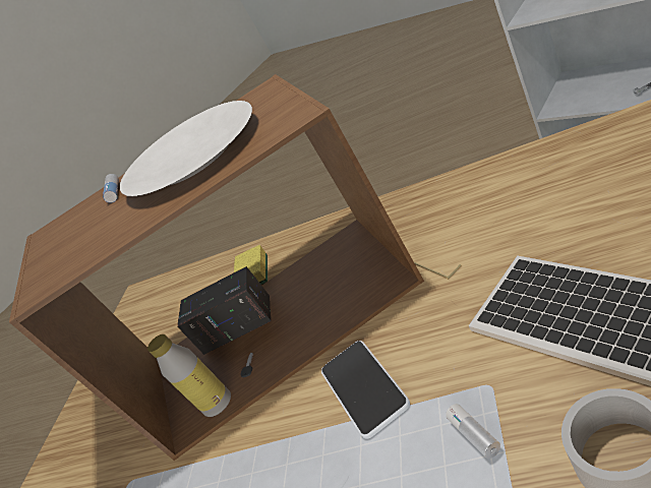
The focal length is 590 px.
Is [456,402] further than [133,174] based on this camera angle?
No

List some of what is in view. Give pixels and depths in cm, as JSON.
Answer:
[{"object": "phone", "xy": [364, 389], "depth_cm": 75.8}, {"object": "keyboard", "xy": [631, 327], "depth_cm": 62.3}, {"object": "battery", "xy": [111, 188], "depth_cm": 82.5}, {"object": "bottle", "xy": [189, 376], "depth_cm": 82.2}]

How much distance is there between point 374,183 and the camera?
261.2 cm

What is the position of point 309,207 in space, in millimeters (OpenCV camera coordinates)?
(-71, -167, 2732)

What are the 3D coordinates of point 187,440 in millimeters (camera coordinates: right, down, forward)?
(-196, 281, 854)

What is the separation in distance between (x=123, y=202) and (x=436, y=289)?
44.9 centimetres

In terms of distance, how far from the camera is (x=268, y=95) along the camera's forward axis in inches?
33.81

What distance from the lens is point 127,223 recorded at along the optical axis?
0.743 meters

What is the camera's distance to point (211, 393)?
848 millimetres

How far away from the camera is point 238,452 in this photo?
0.797 meters

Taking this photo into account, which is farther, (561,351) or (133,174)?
(133,174)

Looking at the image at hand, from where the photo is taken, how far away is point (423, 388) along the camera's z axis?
2.373 feet

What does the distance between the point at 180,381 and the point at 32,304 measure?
0.725ft

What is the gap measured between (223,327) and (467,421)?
463 millimetres

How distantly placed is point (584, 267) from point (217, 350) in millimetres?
584

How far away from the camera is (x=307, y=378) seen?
838 mm

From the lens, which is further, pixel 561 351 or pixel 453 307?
pixel 453 307

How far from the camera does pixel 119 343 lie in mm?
930
